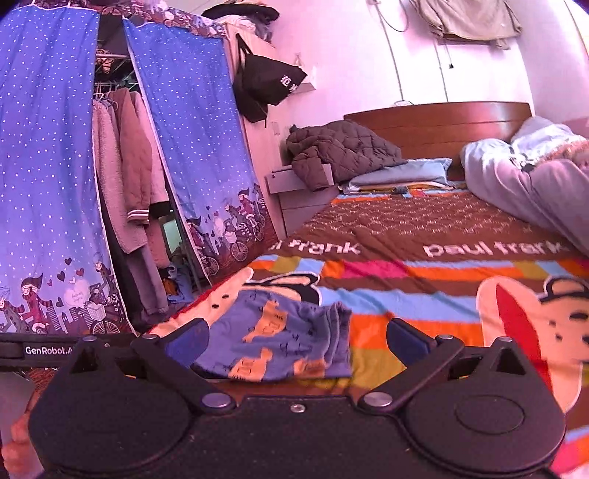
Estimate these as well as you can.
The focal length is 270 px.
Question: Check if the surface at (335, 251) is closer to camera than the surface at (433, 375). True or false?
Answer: False.

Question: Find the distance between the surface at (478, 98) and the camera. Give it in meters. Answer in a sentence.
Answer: The range from the camera to the surface at (478, 98) is 1.45 m.

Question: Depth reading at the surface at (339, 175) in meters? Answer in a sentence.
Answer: Seen from the camera, the surface at (339, 175) lies at a depth of 1.55 m.

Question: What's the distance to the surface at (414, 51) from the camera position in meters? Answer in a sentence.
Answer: The surface at (414, 51) is at a depth of 1.49 m.

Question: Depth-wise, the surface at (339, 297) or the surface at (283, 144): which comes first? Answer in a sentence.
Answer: Of the surface at (283, 144) and the surface at (339, 297), the one nearer the lens is the surface at (339, 297).

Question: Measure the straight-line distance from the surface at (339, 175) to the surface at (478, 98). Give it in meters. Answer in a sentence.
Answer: As the crow flies, the surface at (339, 175) to the surface at (478, 98) is 1.27 m.

